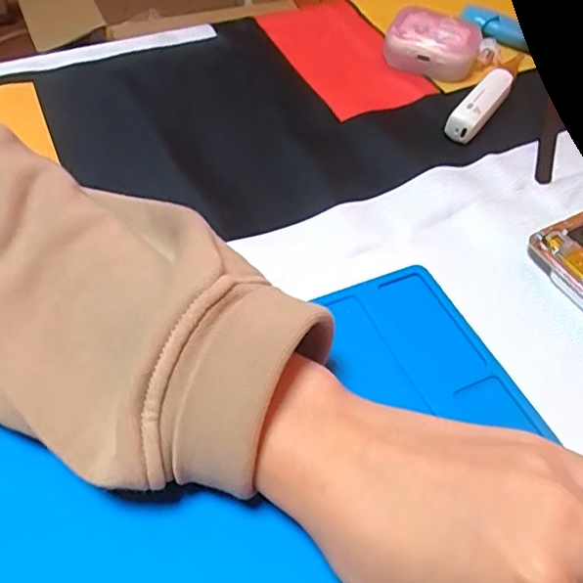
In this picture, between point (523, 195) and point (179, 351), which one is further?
point (523, 195)

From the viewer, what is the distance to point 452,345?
260mm

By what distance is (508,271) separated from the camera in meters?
0.294

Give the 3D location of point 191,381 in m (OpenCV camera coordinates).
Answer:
(-0.033, 0.030, 0.183)

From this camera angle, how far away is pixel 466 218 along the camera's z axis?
312mm

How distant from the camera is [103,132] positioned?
1.129 feet

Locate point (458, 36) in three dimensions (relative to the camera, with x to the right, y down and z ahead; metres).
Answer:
(0.118, -0.180, 0.393)

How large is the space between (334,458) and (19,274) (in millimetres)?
131

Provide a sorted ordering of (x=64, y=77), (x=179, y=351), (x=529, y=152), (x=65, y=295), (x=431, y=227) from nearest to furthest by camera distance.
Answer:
(x=179, y=351), (x=65, y=295), (x=431, y=227), (x=529, y=152), (x=64, y=77)

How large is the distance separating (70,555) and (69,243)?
0.114 meters

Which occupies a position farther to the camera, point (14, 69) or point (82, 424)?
point (14, 69)

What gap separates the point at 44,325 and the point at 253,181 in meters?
0.156

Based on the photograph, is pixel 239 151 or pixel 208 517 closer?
pixel 208 517

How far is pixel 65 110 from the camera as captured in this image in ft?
1.190

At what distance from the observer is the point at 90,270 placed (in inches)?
8.34

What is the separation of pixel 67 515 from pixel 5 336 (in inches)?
2.74

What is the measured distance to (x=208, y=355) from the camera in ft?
0.607

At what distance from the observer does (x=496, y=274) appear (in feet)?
0.961

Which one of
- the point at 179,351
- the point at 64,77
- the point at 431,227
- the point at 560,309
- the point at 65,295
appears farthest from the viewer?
the point at 64,77

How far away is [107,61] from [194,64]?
62 millimetres

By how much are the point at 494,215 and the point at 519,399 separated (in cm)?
11.5

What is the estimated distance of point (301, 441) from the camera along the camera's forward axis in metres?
0.185

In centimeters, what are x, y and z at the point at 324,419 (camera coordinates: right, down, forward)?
(1.1, 4.3, 18.9)
